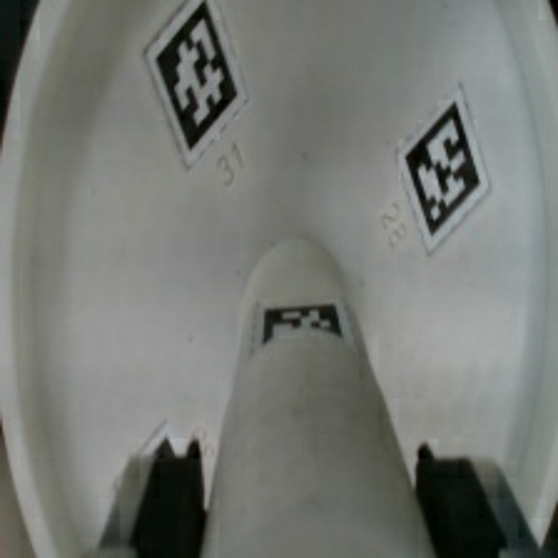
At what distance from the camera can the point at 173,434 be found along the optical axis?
0.15 metres

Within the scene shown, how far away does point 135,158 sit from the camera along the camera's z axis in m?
0.14

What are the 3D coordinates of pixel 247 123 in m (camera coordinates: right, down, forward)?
(-0.012, -0.030, 0.140)

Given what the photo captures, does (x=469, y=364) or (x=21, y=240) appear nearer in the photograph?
(x=21, y=240)

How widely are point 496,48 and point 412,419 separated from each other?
0.08 meters

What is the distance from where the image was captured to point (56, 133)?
0.13 meters

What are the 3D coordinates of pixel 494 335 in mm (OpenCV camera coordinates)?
(82, 13, 153)

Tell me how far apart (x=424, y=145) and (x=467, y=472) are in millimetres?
79

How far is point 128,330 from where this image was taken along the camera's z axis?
0.483 ft

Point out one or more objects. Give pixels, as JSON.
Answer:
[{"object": "square tag", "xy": [305, 322]}, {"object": "leg", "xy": [312, 424]}]

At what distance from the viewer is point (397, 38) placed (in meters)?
0.14

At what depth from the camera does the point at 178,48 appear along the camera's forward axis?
0.14m

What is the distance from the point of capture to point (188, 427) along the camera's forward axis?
0.503 feet

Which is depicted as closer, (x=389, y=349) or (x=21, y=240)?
(x=21, y=240)

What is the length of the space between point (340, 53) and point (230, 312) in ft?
0.22

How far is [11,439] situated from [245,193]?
0.09 m

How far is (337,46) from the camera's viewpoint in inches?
5.41
